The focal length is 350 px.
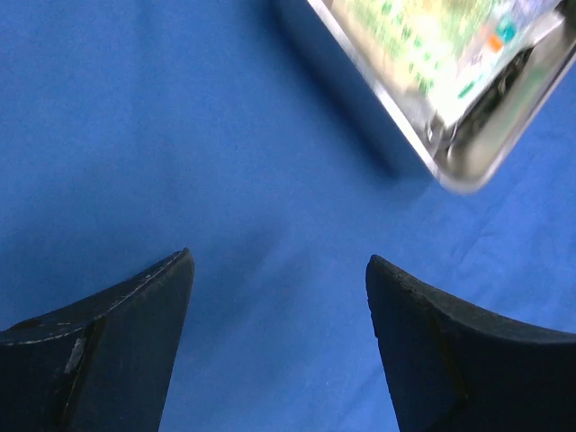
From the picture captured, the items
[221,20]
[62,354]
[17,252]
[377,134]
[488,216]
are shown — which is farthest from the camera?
[488,216]

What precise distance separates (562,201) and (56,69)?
13.90 inches

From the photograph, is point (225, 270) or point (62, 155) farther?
point (225, 270)

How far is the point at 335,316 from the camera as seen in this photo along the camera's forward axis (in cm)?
20.7

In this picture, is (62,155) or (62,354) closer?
(62,354)

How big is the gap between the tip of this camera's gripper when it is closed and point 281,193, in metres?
0.051

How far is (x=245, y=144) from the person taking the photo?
180 mm

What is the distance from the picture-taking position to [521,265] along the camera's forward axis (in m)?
0.268

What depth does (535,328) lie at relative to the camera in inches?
2.97

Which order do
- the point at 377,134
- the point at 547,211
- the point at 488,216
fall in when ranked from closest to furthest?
the point at 377,134 < the point at 488,216 < the point at 547,211

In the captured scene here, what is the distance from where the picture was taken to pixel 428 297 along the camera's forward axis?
0.313 ft

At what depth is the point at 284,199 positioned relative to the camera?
0.190 metres

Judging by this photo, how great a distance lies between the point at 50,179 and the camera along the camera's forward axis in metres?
0.149

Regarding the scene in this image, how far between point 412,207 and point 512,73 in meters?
0.099

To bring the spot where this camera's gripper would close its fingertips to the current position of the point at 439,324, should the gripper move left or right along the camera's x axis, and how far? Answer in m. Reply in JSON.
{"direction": "right", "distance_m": 0.038}

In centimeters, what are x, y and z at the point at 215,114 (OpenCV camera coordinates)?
(-3.2, -5.1, 17.4)

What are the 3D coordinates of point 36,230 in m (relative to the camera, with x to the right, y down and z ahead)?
(-0.104, 0.005, 0.148)

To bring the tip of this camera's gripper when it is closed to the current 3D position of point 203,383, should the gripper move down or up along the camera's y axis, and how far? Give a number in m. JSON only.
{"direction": "down", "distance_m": 0.066}

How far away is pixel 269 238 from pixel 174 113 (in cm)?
7.8

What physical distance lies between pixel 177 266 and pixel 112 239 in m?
0.049

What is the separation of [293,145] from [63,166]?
109 millimetres

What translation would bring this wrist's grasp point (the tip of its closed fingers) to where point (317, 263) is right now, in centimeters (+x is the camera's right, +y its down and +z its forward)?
(2.2, 0.7, 5.1)

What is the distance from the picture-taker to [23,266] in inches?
5.81

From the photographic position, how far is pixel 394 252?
0.221 m

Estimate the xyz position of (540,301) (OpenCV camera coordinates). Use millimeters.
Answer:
(208, 67, 280)

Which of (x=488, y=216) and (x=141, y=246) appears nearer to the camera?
(x=141, y=246)

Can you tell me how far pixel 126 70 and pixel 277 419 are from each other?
0.196m
